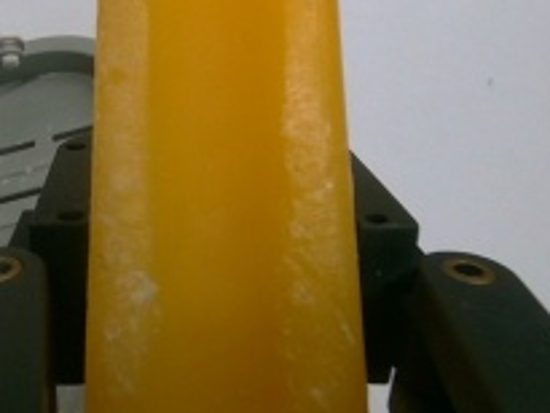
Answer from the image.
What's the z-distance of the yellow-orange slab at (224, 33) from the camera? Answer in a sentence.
Its depth is about 0.078 metres.
